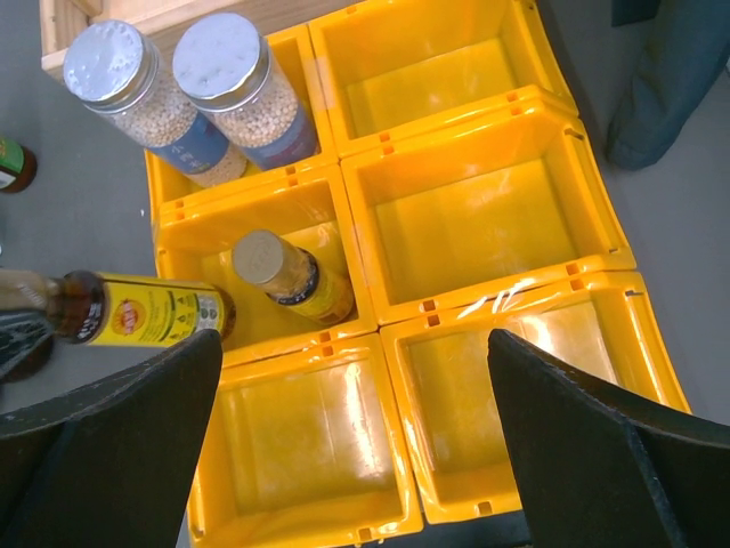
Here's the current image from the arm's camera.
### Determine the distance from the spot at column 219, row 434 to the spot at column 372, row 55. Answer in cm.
That's roughly 33.8 cm.

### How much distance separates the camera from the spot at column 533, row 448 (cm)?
Close to 11.0 cm.

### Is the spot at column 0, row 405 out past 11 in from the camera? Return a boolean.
True

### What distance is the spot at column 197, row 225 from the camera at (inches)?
The spot at column 197, row 225 sits about 13.2 in away.

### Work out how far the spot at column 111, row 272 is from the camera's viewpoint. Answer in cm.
I'd say 42.0 cm.

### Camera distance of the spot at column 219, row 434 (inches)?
The camera is 14.0 in from the spot at column 219, row 434.

